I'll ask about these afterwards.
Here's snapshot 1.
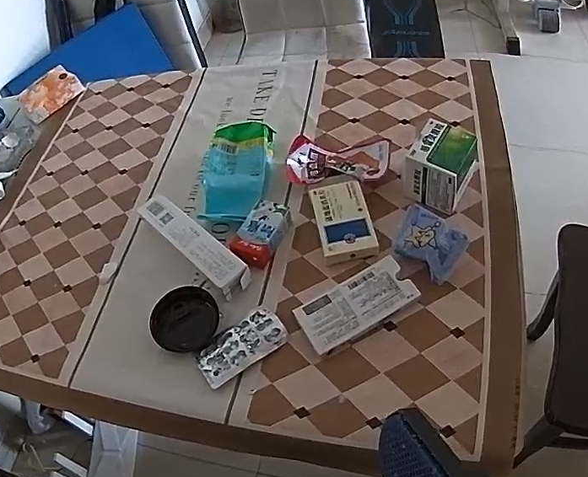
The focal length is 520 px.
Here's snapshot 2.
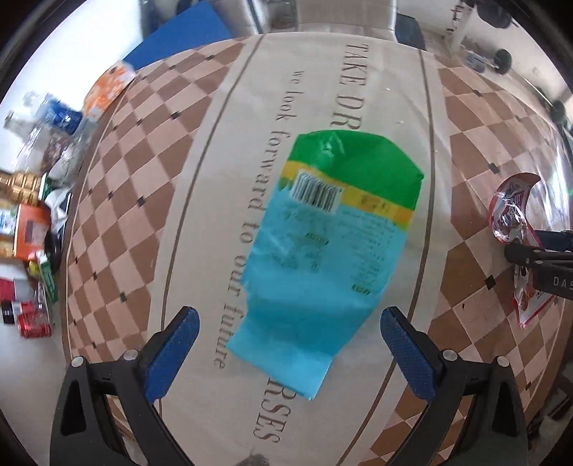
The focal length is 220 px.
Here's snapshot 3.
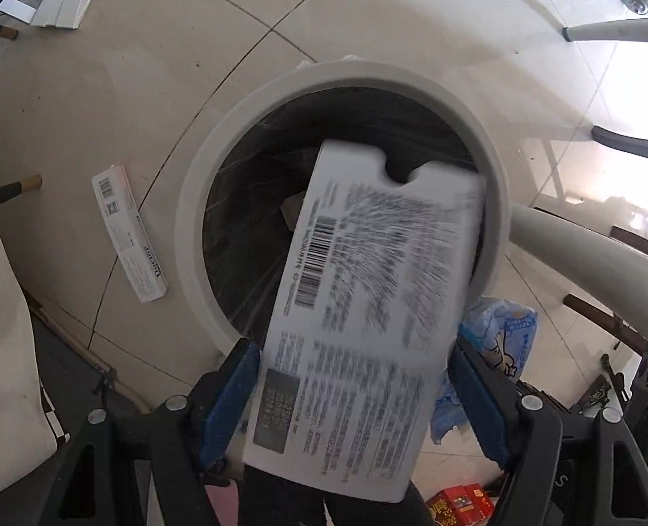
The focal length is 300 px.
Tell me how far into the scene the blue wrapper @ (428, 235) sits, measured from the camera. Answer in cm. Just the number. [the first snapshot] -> 62.7
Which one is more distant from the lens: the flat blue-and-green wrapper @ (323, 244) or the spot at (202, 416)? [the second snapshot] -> spot at (202, 416)
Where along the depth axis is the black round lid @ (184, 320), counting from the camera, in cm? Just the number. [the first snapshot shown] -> 63.6
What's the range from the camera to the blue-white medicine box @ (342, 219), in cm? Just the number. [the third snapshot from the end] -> 68.7
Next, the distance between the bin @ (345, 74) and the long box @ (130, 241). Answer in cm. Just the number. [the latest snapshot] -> 38.9
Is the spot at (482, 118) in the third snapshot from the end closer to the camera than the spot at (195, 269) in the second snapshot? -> no
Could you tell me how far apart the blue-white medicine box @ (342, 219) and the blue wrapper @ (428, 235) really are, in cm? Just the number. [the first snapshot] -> 11.9
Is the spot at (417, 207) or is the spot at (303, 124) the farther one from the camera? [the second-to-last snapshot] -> spot at (303, 124)
